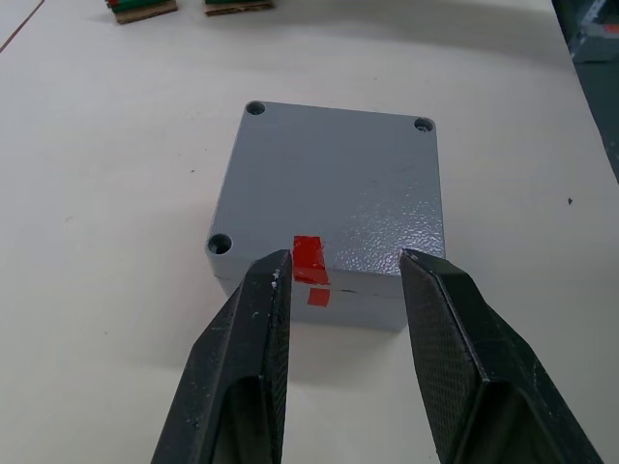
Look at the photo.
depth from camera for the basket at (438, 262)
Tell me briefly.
I can't see the basket here.
closest to cam between the point at (424, 294) and the point at (109, 19)? Use a full sentence.
Between the point at (424, 294) and the point at (109, 19), the one more in the foreground is the point at (424, 294).
Please estimate how far the point at (322, 293) lies from the point at (458, 401). Use a full sentence.
The actual distance between the point at (322, 293) and the point at (458, 401) is close to 3 inches.
Give the pixel coordinates of the box.
(333, 199)
